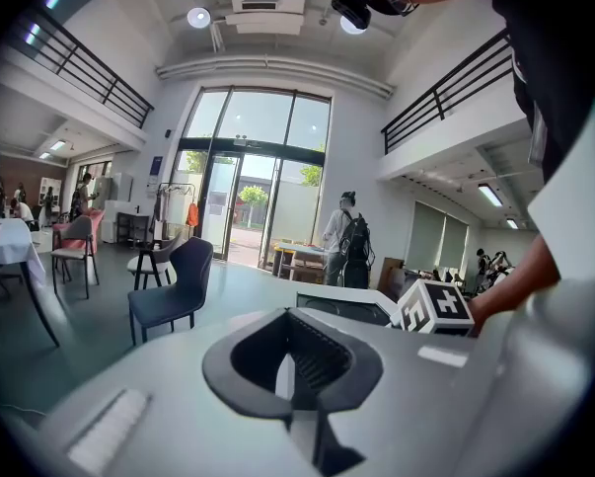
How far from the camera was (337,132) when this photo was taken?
290.5 cm

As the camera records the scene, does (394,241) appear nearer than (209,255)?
No

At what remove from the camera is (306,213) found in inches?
126.56

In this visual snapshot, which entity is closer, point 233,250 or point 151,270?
point 151,270

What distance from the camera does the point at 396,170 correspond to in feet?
8.131

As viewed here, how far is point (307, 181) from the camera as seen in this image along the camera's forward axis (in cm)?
315.6

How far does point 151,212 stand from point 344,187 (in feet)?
14.142

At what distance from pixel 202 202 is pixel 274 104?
2.970 m

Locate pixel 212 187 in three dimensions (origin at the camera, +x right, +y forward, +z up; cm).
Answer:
(-186.7, 290.4, 114.4)

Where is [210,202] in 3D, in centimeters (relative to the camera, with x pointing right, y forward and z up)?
(-191.0, 293.5, 79.0)

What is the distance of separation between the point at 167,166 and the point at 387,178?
489.2 cm

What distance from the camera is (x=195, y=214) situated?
2552 millimetres

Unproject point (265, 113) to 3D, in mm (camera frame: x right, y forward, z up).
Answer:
(-715, 2888, 3013)

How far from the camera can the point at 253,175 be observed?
3.027m

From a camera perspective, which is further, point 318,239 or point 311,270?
point 318,239

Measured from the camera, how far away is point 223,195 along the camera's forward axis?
2.958 metres

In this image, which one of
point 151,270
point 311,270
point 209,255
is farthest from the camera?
point 311,270

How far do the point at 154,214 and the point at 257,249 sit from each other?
244.0 centimetres

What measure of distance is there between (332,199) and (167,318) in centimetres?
308.1

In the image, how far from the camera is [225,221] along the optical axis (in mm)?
3021

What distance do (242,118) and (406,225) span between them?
4.748 metres

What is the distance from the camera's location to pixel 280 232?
125.66 inches

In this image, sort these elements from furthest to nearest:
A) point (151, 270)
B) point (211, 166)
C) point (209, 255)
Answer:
point (211, 166), point (151, 270), point (209, 255)
